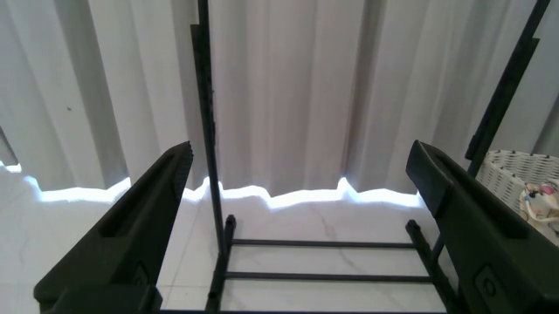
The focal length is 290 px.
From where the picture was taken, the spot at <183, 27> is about 94.4 centimeters away.
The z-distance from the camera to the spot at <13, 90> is 108.5 centimeters.
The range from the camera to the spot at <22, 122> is 113.5 centimeters.
